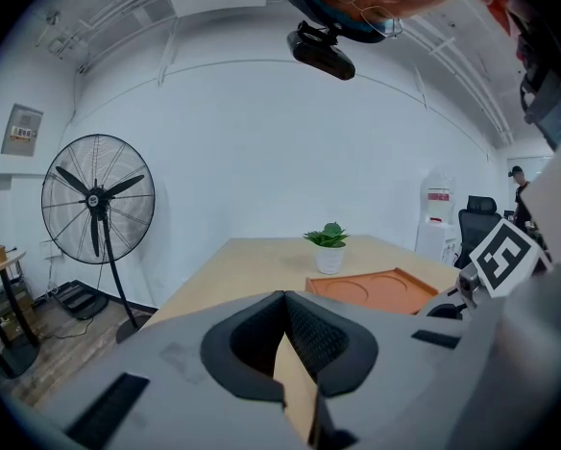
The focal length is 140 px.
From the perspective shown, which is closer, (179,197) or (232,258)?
(232,258)

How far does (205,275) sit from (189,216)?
61.0 centimetres

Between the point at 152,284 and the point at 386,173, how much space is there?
6.731 ft

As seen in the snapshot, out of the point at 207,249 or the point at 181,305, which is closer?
the point at 181,305

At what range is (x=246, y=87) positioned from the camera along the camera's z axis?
76.0 centimetres

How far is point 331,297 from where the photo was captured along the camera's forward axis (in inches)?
9.05

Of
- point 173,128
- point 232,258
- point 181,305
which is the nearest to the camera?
point 181,305

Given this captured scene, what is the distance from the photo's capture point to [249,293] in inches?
13.62

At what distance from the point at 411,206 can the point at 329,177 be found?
829 mm

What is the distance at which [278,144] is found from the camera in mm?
844

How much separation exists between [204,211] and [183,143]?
0.483 metres

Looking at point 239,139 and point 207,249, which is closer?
point 239,139

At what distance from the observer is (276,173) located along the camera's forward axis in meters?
0.872

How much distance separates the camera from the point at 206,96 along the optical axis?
0.743m

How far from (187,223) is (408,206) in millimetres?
1721

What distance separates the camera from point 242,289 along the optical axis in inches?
14.26

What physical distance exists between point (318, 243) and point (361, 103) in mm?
1188

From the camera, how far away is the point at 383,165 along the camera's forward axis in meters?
0.923

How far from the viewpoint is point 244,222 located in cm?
90.4

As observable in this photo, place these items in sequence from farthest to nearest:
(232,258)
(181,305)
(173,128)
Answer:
(173,128)
(232,258)
(181,305)

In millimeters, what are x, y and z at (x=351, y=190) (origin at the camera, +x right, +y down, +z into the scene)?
(488, -235, 930)

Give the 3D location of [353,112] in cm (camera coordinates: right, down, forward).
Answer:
(53.7, -82.8, 84.3)

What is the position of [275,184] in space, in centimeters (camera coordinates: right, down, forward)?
(-3.3, -25.5, 88.3)
